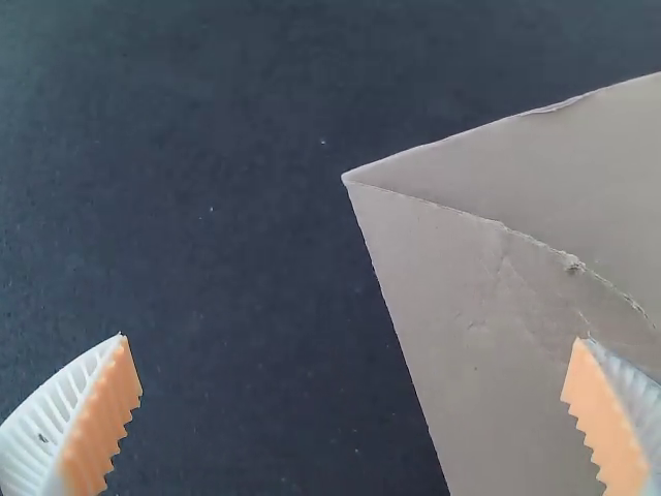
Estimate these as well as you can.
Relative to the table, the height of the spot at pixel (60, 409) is 6.9 inches.
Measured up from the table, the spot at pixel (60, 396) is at 6.8 inches.
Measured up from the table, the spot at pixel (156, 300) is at 0.0 inches.
